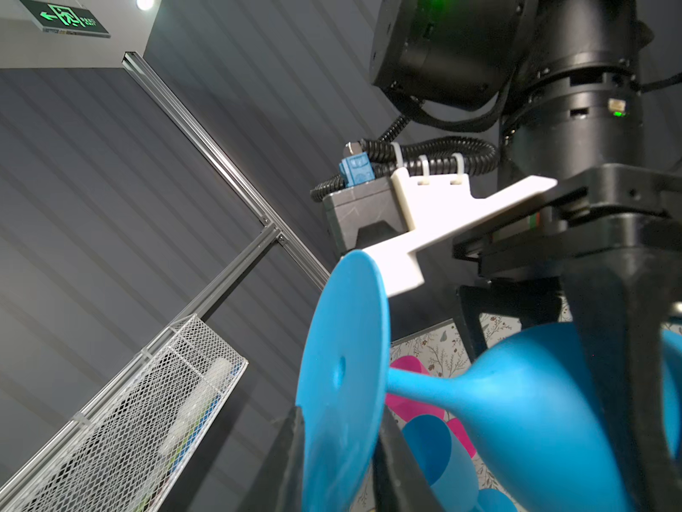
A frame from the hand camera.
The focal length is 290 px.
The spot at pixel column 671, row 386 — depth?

9.8cm

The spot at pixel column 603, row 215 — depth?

9.3cm

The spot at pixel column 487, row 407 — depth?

10.1cm

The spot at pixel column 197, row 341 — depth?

39.2cm

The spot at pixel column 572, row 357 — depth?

10.3cm

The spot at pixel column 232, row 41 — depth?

59.6cm

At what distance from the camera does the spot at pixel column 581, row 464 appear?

9.1cm

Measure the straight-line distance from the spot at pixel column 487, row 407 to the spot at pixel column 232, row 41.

73.6cm

